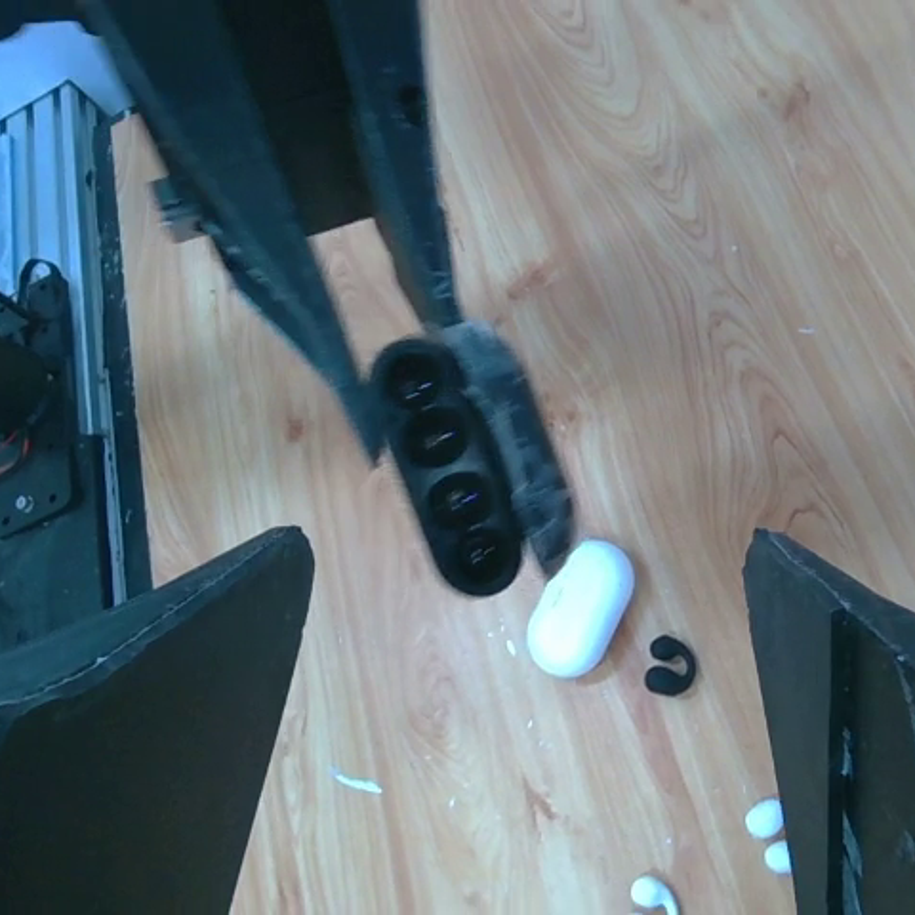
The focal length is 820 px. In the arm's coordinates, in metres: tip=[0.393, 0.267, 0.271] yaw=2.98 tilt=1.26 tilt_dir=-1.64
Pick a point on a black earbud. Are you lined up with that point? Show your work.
Black earbud: at (668, 685)
Where the gripper would land, going straight down: (696, 681)
Gap right in the picture ≈ -0.013 m
Gap up in the picture ≈ -0.002 m
Picture right, in the arm's axes = (cos(yaw), sin(yaw)) = (cos(2.98), sin(2.98)) = (-0.987, 0.161)
Picture up, in the arm's axes = (-sin(yaw), cos(yaw)) = (-0.161, -0.987)
Move = gap right × picture right + gap up × picture up = -0.013 × (-0.987, 0.161) + (-0.002) × (-0.161, -0.987) = (0.013, 0.000) m
Goal = tip + move = (0.393, 0.267) + (0.013, 0.000) = (0.406, 0.267) m
Distance to move = √(0.013² + 0.000²) = 0.013 m
Lined up (within 0.02 m)? 0.013 < 0.02, so yes
